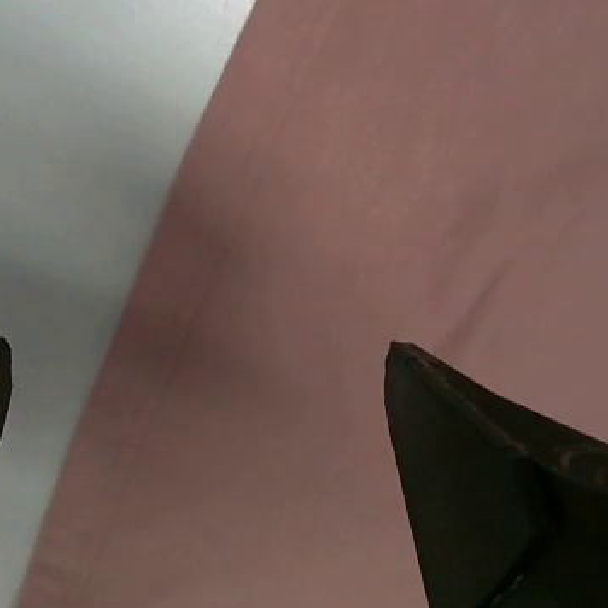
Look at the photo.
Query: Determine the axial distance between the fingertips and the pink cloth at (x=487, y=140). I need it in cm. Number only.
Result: 10.0
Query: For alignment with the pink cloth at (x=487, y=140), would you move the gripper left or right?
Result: right
